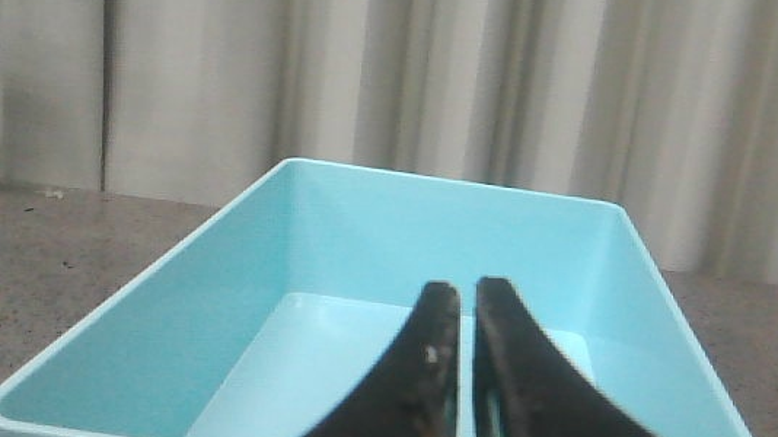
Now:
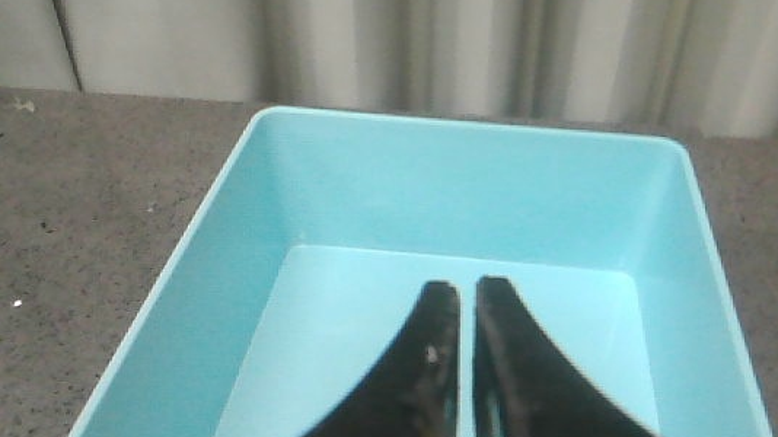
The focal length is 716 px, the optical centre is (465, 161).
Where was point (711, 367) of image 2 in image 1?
[644, 322]
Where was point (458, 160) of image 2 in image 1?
[440, 211]
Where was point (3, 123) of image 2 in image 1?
[33, 202]
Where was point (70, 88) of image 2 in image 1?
[95, 187]
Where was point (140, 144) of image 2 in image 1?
[154, 225]
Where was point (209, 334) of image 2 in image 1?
[230, 298]
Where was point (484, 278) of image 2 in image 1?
on the gripper
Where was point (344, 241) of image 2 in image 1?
[334, 289]
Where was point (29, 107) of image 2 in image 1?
[58, 194]
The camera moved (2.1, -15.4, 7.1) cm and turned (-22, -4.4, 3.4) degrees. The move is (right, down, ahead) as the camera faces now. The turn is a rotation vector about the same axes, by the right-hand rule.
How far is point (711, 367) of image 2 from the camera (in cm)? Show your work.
Match in image 1: (644, 322)
Lens distortion: small
Without the rotation = (644, 322) rotated by (22, 4.4, -3.4) degrees = (704, 31)
Disparity in y = 31 - 367 = -336 px
Pixels from centre = 31 - 161 = -130 px
Depth = (focal length · move down - pixels from centre · move ahead) / disparity = (716 · (-15.4) - (-130) · 7.1) / (-336) = (-11026.4 - (-923)) / (-336) = -10103.4 / (-336) = 30.1 cm
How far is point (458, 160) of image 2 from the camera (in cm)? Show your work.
Match in image 1: (440, 211)
Lens distortion: small
Without the rotation = (440, 211) rotated by (22, 4.4, -3.4) degrees = (490, -72)
Disparity in y = -72 - 160 = -232 px
Pixels from centre = -72 - 161 = -233 px
Depth = (focal length · move down - pixels from centre · move ahead) / disparity = (716 · (-15.4) - (-233) · 7.1) / (-232) = (-11026.4 - (-1654.3)) / (-232) = -9372.1 / (-232) = 40.4 cm
